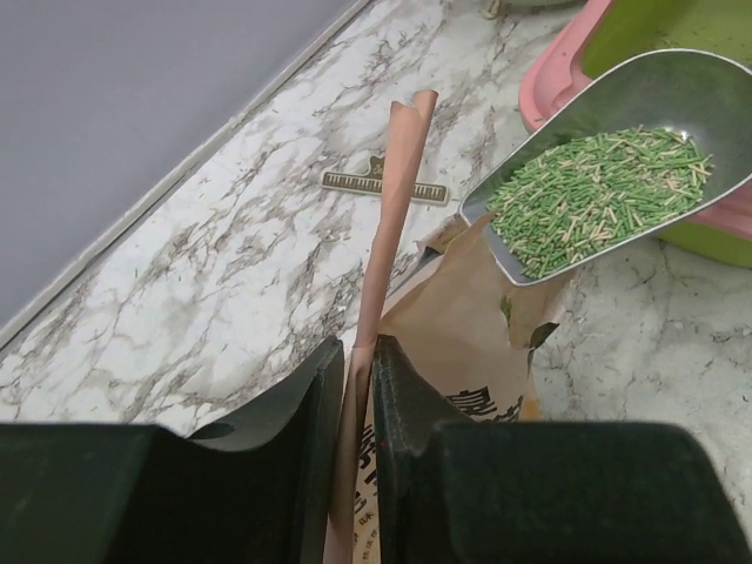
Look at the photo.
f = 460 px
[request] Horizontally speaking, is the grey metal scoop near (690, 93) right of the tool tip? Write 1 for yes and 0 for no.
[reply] 1
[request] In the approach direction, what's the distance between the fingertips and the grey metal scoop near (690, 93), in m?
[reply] 0.128
